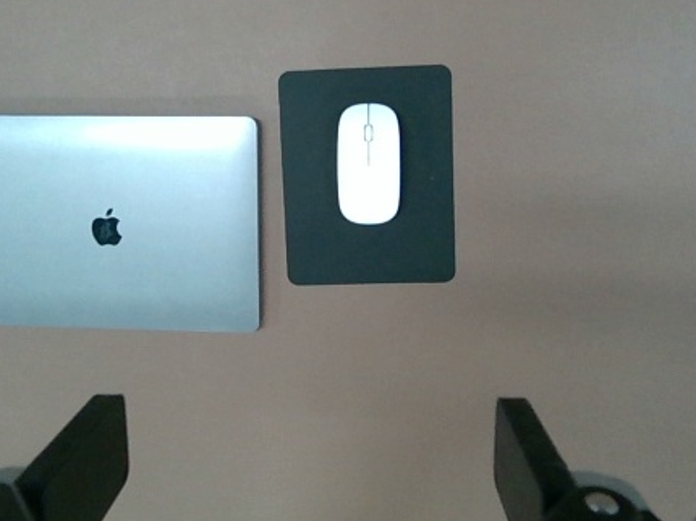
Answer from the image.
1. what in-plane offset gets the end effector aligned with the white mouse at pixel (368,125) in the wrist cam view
Right by 27 mm, up by 88 mm.
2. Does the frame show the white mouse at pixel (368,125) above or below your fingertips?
Above.
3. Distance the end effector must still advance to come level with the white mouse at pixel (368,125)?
429 mm.
